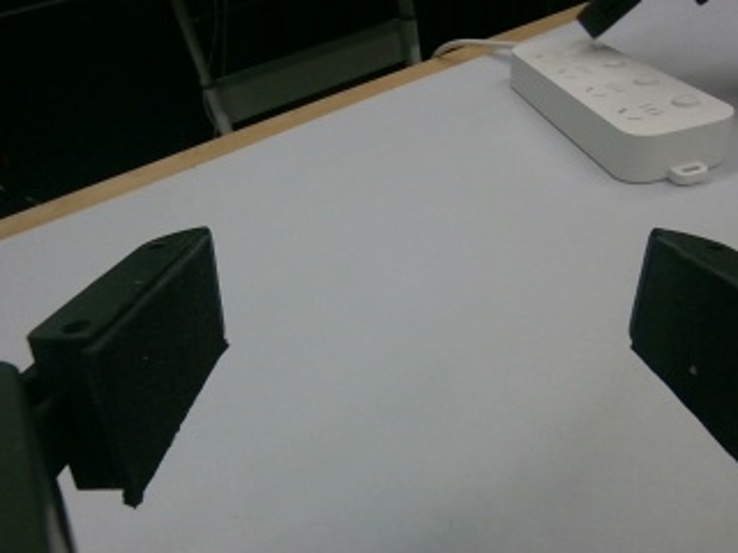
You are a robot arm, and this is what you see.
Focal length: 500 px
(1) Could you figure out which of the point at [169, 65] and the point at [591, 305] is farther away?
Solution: point at [169, 65]
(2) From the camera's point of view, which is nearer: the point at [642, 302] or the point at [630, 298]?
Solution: point at [642, 302]
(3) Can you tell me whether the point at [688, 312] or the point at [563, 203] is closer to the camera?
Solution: point at [688, 312]
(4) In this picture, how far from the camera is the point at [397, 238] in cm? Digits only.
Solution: 29.5
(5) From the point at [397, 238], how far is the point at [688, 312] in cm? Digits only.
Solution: 21.7
